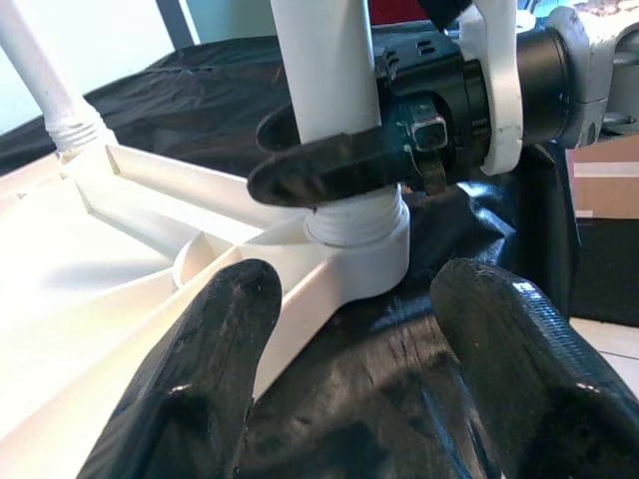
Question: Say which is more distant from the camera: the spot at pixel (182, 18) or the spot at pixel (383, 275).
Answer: spot at pixel (182, 18)

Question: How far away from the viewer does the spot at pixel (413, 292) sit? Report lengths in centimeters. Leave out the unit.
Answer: 20

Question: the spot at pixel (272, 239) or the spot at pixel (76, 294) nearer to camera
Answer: spot at pixel (272, 239)

